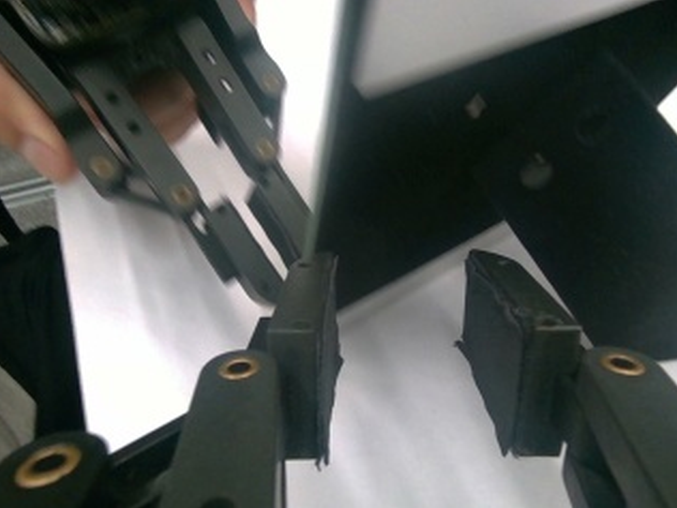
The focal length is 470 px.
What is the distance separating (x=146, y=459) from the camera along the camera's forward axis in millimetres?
63

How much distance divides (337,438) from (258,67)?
12.7 centimetres

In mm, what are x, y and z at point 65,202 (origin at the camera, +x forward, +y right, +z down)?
(230, -132, -25)

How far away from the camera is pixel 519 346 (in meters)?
0.071

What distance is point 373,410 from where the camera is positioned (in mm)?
163

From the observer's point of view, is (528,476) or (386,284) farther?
(386,284)

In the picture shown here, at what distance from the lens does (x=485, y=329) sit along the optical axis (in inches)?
3.36

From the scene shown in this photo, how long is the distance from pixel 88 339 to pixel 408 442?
125 mm

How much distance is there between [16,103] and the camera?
0.152 m

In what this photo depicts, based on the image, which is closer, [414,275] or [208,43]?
[208,43]

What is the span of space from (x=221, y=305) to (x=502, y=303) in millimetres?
136

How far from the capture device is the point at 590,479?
6.3 cm

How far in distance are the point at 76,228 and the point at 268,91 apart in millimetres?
123

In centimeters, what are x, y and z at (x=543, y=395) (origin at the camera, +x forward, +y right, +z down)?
(7.1, 3.2, 2.2)

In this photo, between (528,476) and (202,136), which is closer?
(528,476)

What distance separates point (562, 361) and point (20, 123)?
170 millimetres

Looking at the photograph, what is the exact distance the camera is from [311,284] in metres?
0.090

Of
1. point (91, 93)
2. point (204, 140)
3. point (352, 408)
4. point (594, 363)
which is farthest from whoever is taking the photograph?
point (204, 140)

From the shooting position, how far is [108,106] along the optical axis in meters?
0.144

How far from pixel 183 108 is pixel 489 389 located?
0.162m

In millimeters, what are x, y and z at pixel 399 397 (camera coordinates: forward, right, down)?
(165, 22, 51)

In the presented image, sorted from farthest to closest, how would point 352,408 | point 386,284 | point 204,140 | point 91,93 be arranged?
point 204,140 → point 386,284 → point 352,408 → point 91,93

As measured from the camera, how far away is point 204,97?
155 millimetres
